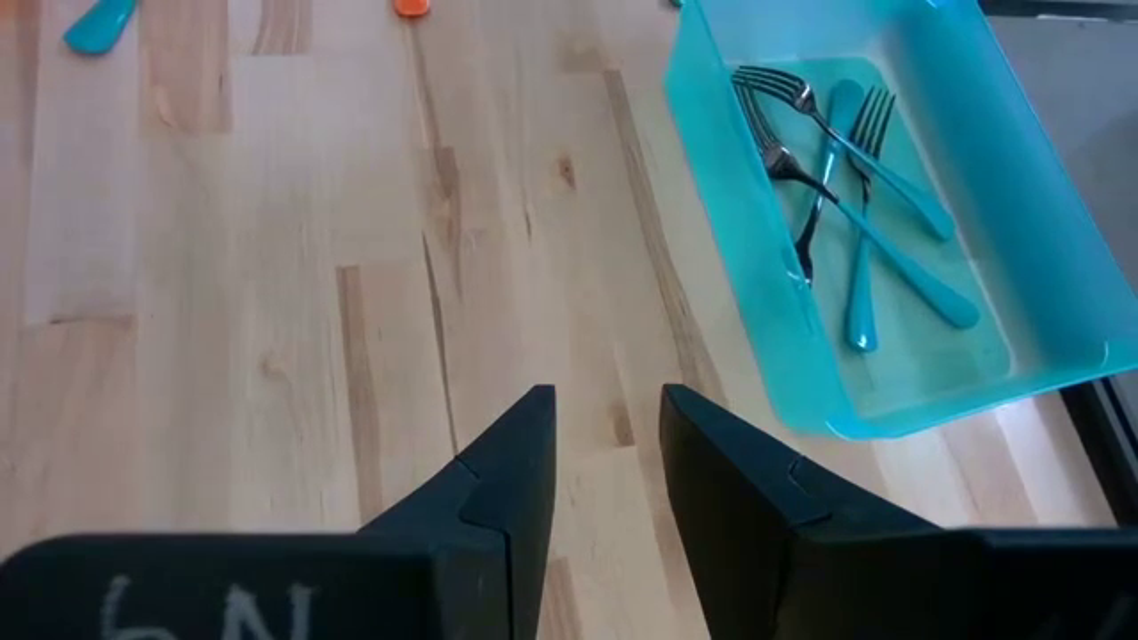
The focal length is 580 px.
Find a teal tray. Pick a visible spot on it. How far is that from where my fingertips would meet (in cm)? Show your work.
Where the fingertips would meet: at (619, 416), depth ~ 10.9 cm
Teal tray: at (1025, 260), depth ~ 34.1 cm
Forward = object depth - fingertip depth = 34.1 - 10.9 = 23.2 cm
Right of the fingertips ~ 26.4 cm
Down from the fingertips ~ -5.2 cm
Straight-line distance = sqrt(forward**2 + right**2 + down**2) = sqrt(23.2**2 + 26.4**2 + (-5.2)**2) = 35.5 cm
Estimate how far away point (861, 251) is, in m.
0.345
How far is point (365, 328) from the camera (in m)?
0.279
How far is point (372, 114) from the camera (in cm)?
31.5
